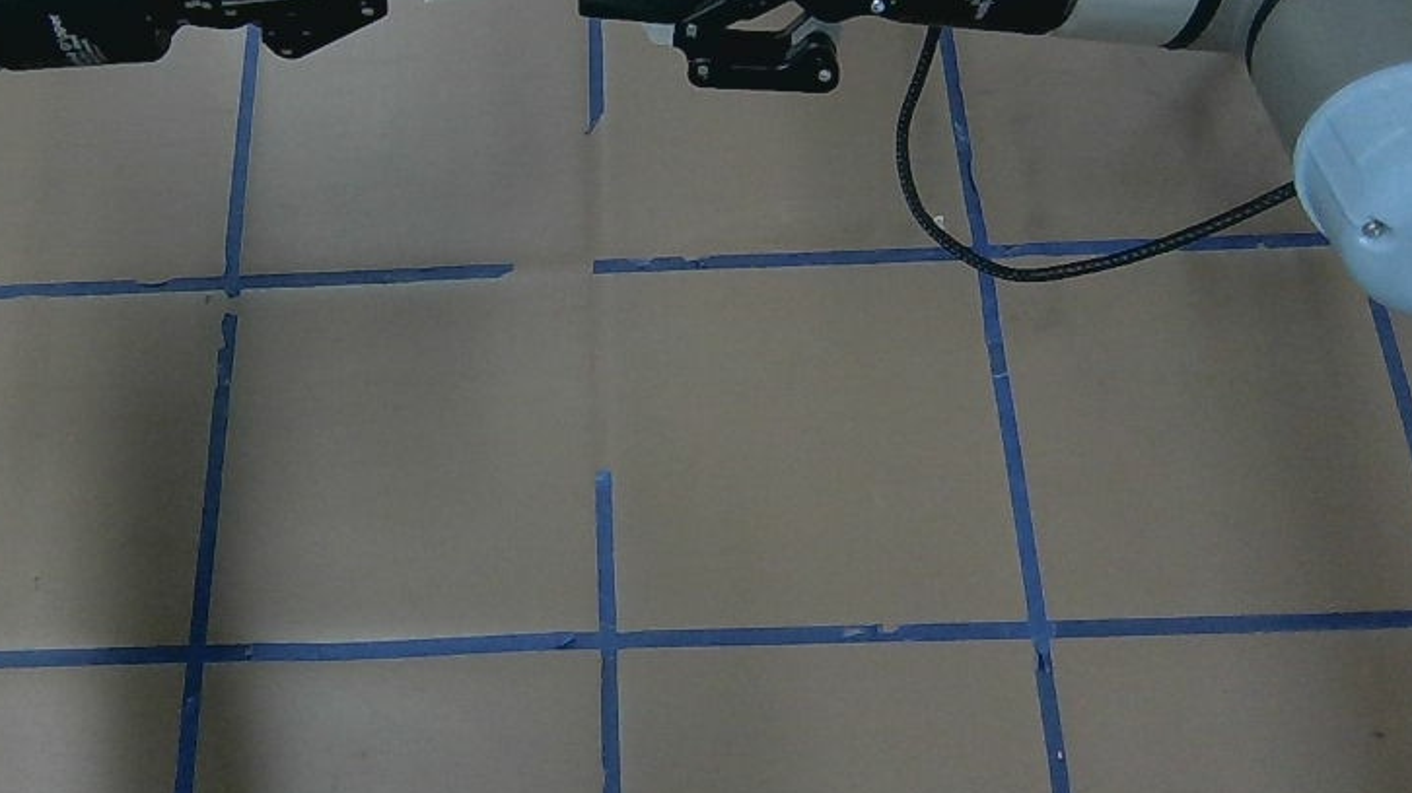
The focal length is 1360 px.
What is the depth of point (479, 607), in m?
0.80
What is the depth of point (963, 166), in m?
0.90
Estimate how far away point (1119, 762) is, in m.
0.74
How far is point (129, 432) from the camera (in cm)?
85.6
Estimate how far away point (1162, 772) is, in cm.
74.2
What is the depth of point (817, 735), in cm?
76.0
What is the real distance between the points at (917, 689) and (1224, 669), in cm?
17.3
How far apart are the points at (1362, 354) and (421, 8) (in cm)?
65.8
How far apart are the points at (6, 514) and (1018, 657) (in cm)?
60.8
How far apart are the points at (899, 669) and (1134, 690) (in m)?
0.13
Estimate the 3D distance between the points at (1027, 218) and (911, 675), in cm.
30.5
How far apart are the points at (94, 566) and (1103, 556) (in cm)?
60.1
